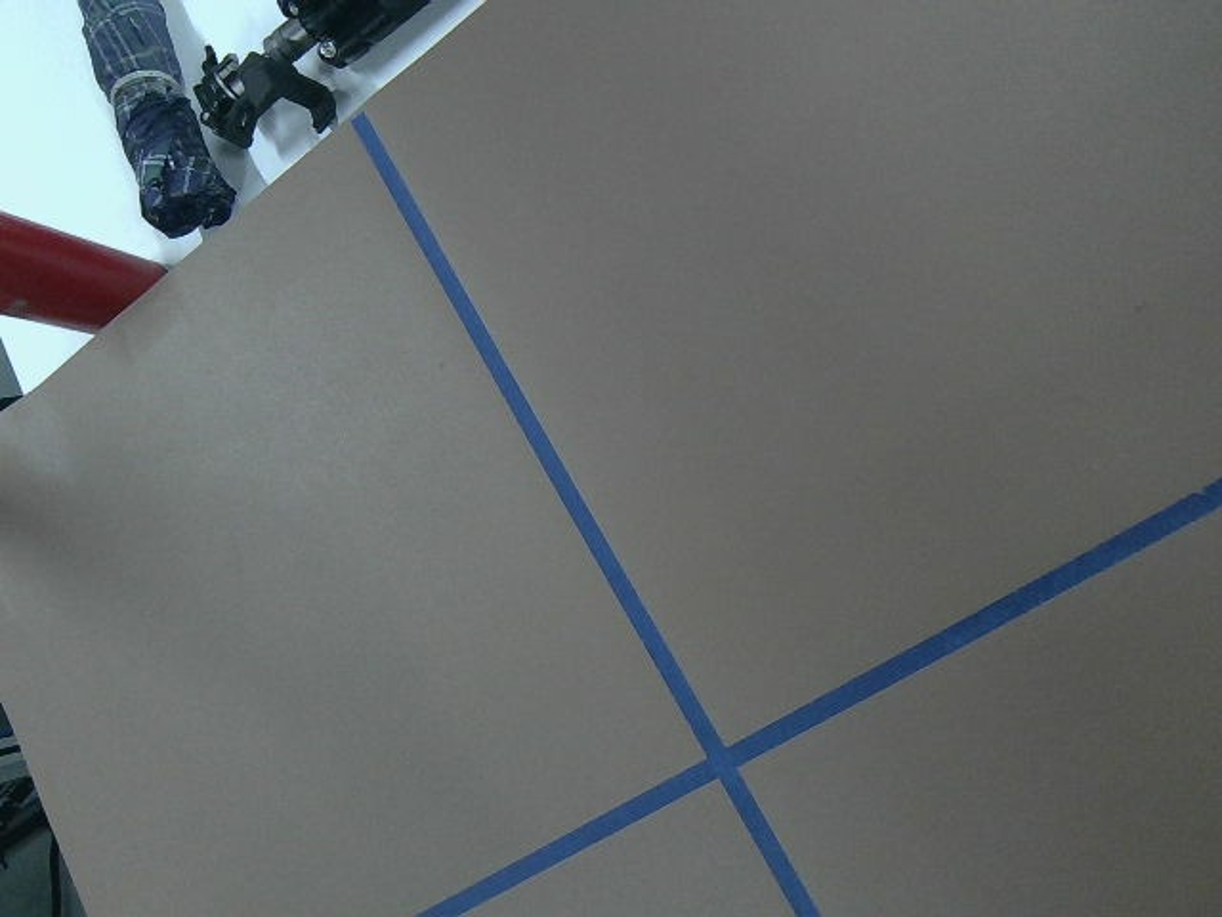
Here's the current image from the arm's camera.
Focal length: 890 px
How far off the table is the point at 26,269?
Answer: 21 mm
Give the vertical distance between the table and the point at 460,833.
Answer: 0 mm
